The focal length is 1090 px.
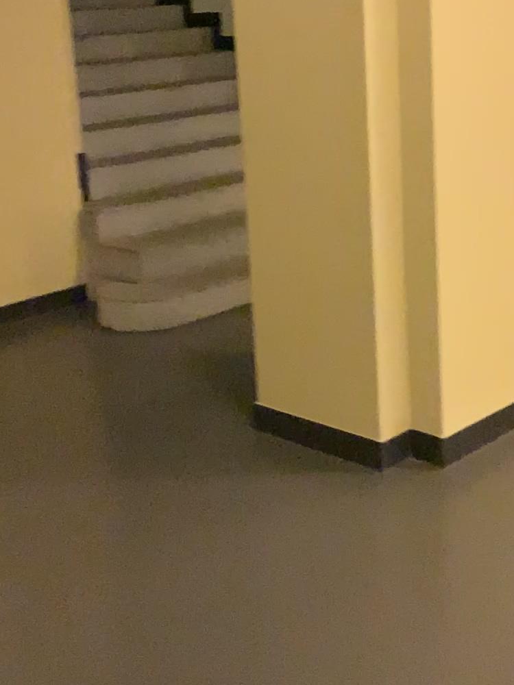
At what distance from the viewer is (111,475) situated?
3.44 metres

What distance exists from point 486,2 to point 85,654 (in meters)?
2.10

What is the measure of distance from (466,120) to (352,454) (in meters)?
1.09

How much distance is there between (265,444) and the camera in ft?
11.8

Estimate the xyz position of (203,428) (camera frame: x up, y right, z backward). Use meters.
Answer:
(-0.29, -0.18, -3.76)

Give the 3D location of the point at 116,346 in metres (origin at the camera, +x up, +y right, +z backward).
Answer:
(-0.01, -0.60, -4.72)

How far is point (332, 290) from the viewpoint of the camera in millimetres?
3315

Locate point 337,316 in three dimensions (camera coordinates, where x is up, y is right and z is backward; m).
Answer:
(0.08, 0.25, -3.33)

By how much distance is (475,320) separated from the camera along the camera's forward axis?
11.2 feet

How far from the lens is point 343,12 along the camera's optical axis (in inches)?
119

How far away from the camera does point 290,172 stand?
129 inches

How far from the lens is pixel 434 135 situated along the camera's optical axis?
10.3 feet

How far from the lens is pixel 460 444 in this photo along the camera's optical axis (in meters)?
3.46

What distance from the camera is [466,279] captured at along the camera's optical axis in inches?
132
